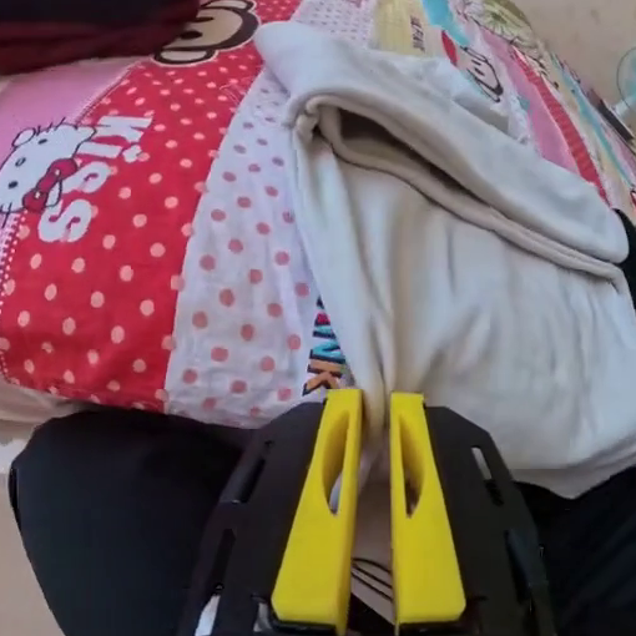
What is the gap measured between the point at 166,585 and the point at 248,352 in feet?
0.47

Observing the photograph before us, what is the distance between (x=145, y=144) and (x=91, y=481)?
0.734 feet

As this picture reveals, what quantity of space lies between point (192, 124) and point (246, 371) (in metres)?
0.20

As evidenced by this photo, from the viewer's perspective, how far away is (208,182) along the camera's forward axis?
0.756 ft

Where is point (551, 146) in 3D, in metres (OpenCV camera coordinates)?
(0.447, -0.378, 0.586)

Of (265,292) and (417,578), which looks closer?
(417,578)

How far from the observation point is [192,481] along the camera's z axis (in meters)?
0.19

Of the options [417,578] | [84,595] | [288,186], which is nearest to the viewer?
[417,578]

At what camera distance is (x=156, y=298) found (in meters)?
0.20

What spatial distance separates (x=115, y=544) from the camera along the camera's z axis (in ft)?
0.52

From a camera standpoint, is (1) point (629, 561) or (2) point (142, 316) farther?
(1) point (629, 561)

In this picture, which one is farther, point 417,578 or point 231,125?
point 231,125

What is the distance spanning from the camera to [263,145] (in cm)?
26.4

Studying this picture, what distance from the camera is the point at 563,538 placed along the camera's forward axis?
1.274 ft

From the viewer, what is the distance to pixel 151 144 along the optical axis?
0.23 meters

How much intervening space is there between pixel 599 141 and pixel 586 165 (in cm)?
41.3

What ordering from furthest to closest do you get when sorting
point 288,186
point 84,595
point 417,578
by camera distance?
point 288,186 > point 84,595 > point 417,578

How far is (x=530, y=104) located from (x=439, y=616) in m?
0.94

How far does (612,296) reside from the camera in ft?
1.19

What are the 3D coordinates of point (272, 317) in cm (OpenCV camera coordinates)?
(-2.8, -0.1, 21.9)

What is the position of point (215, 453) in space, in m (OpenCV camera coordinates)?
(-0.070, 0.085, 0.216)

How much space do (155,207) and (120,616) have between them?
24.0 cm

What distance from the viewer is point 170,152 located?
231mm
